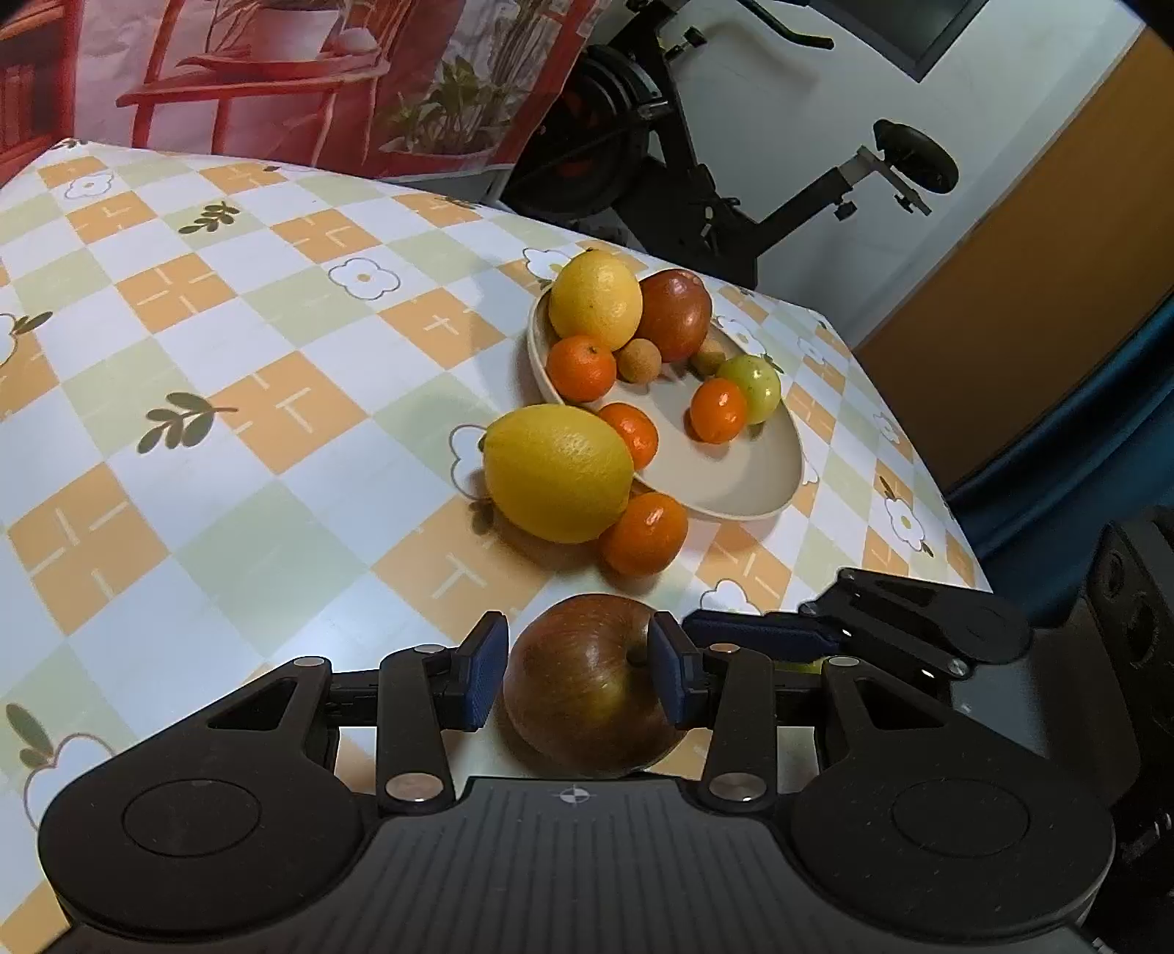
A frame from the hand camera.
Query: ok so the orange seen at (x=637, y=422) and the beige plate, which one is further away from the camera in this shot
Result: The beige plate
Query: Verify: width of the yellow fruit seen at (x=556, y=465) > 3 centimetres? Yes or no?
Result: Yes
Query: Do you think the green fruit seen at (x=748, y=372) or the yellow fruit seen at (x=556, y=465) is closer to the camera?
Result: The yellow fruit
